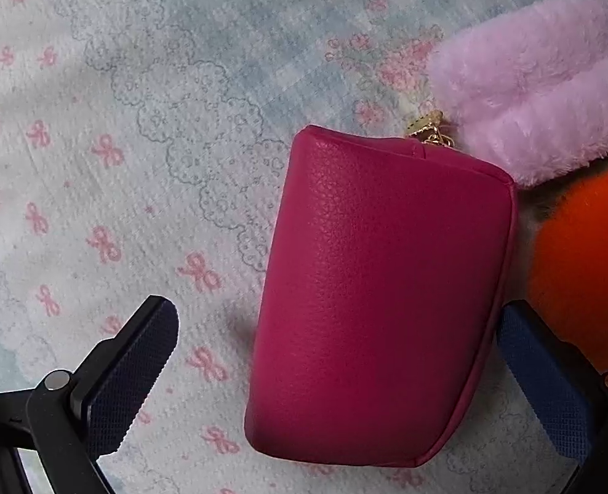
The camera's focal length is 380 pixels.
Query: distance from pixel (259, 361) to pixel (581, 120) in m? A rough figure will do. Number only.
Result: 0.12
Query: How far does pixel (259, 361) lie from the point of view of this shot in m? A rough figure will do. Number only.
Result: 0.11
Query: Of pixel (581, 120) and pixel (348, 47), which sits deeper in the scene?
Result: pixel (348, 47)
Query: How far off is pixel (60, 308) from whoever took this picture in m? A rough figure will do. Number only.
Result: 0.15
